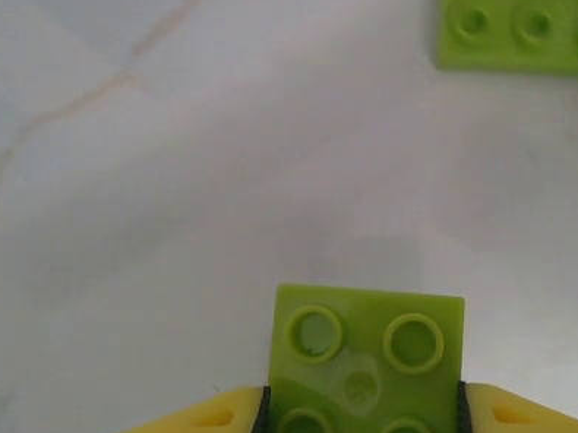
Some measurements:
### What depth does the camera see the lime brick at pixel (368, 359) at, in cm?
approximately 9.0 cm

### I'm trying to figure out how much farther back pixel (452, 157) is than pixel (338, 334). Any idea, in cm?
approximately 6.1 cm

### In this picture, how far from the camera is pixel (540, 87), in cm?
approximately 14.9 cm

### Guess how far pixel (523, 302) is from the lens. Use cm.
approximately 14.4 cm

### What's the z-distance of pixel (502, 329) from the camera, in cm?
approximately 14.4 cm

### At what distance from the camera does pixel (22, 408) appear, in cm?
approximately 15.7 cm

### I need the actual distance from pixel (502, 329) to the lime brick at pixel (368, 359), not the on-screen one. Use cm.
approximately 7.0 cm

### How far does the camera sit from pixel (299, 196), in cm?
approximately 15.4 cm

